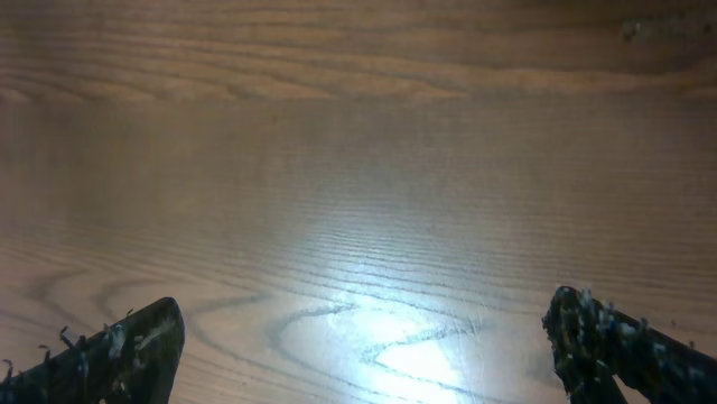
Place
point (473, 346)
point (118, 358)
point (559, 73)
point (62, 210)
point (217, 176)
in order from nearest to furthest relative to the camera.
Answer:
point (118, 358) < point (559, 73) < point (473, 346) < point (217, 176) < point (62, 210)

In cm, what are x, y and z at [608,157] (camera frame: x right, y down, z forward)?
(18.1, -3.0, 25.6)

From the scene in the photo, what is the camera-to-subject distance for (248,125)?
1.068ft

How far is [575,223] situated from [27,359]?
60.9 cm

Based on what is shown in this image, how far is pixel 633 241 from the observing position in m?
0.258

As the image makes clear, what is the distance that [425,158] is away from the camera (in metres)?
0.290

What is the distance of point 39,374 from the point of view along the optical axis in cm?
6.0

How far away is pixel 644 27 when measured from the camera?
0.242 meters

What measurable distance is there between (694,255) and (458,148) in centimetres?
17.6

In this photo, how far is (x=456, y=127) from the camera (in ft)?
0.921

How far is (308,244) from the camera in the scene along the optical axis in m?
0.324

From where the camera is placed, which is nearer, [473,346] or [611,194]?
[611,194]

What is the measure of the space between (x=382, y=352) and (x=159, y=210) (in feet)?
0.838

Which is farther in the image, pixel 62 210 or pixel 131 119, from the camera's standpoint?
pixel 62 210

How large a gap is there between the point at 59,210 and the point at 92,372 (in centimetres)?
43.2

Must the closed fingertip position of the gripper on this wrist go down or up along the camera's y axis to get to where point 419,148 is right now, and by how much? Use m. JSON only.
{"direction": "up", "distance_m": 0.076}

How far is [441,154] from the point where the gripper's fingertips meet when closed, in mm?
215

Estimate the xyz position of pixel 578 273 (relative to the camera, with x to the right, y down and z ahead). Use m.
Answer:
(0.167, 0.055, 0.270)

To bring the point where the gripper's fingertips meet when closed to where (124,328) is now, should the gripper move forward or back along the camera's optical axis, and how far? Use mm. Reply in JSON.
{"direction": "back", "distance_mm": 19}

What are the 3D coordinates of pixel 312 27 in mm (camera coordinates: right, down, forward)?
(-36, -143, 301)

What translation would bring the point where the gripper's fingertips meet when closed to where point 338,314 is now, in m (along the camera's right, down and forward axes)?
(-0.014, 0.067, 0.229)

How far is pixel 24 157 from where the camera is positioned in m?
0.400

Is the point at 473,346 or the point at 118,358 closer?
the point at 118,358

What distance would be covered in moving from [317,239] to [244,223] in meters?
0.073

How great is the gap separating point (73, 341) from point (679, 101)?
2.010 feet

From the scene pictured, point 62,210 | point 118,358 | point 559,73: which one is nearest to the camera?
point 118,358

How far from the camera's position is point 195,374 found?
37.3cm
